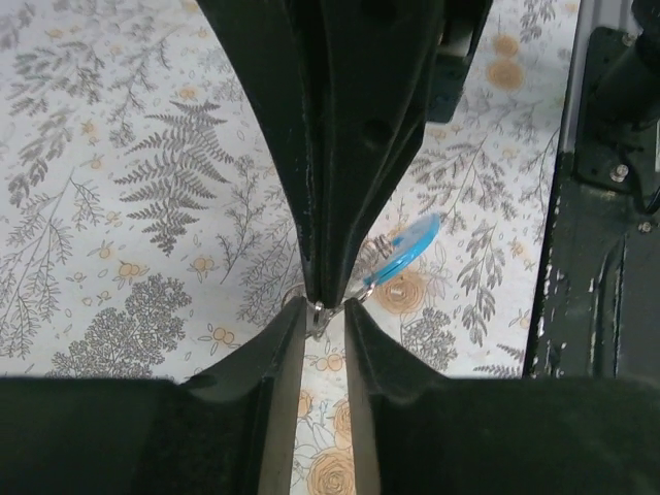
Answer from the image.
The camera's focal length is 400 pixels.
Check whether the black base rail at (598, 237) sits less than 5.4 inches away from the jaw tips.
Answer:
no
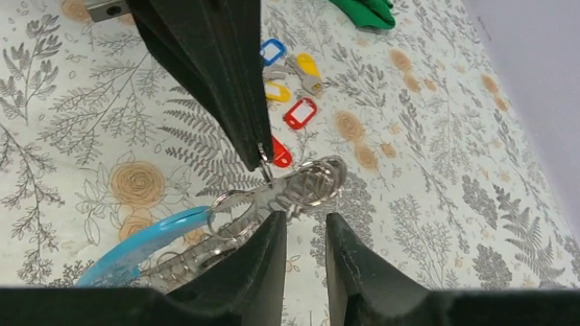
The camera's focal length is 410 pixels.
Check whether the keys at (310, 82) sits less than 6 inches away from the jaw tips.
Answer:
no
